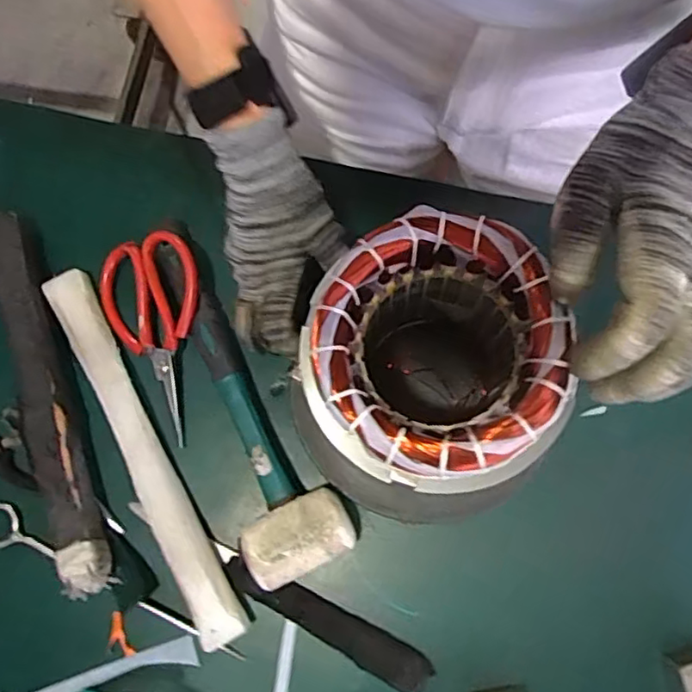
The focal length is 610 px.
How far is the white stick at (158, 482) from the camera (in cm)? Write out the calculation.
Opposite edges: (58, 275), (231, 643)
Real size ≈ 30.5 cm
Apparent size = √((231 - 58)² + (643 - 275)²) = 407 px
Distance from the camera = focal length × real size / apparent size = 610 × 30.5 / 407 = 45.7 cm
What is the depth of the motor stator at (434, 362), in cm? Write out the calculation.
Opposite edges: (426, 205), (426, 522)
Real size ≈ 19.4 cm
Apparent size = 522 - 205 = 317 px
Distance from the camera = focal length × real size / apparent size = 610 × 19.4 / 317 = 37.3 cm
